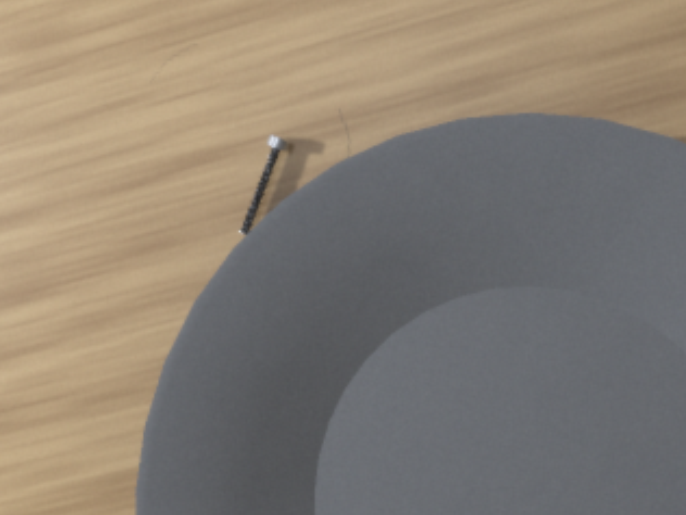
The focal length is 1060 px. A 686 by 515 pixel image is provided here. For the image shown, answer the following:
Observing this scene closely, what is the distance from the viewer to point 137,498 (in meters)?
0.267

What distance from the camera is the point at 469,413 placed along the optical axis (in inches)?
10.33

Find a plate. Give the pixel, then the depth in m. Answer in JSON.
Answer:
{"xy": [526, 398], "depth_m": 0.259}

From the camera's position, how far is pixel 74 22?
0.980 ft

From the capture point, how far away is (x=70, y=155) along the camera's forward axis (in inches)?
11.70

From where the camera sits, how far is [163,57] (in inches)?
11.47

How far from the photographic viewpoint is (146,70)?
11.51 inches

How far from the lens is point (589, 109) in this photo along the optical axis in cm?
26.1

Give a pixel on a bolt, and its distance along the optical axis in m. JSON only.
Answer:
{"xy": [263, 181], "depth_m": 0.278}
